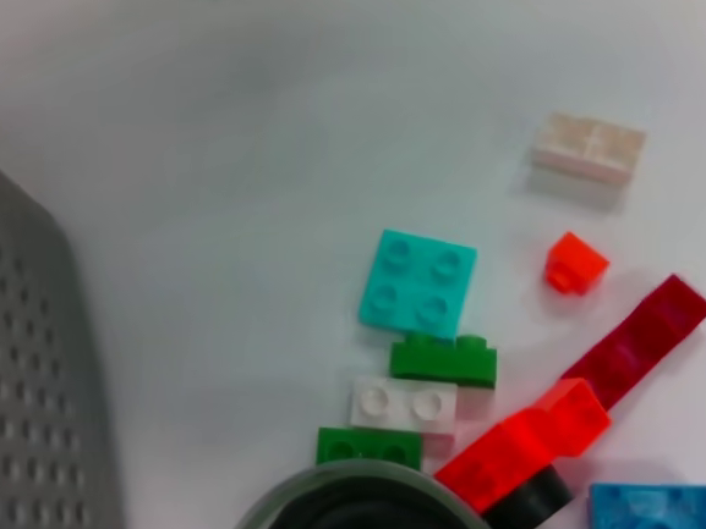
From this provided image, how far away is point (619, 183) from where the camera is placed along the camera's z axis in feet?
0.78

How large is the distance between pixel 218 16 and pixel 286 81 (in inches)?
1.60

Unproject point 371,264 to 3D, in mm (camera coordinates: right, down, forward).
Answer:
(6, 0, 245)

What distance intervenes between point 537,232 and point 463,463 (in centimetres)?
7.9

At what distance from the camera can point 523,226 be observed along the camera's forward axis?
0.24m

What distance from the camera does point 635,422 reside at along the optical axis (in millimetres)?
218

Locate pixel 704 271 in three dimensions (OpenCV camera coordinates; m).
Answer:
(0.106, 0.002, 0.229)

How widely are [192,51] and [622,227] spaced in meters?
0.17

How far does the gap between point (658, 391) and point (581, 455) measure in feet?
0.10

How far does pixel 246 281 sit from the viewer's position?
0.816 ft

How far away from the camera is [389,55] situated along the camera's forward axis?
0.882 ft

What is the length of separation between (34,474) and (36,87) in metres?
0.16

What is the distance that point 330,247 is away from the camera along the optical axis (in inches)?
9.78

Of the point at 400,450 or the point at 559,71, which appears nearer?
the point at 400,450

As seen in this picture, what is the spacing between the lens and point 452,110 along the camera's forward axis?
25.8cm

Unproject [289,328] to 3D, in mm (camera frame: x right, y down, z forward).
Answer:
(-21, 21, 241)

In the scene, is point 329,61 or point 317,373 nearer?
point 317,373

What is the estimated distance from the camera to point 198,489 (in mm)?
229

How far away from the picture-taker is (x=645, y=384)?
22.1 cm

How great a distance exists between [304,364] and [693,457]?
116 mm

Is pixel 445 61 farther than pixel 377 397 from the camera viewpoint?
Yes
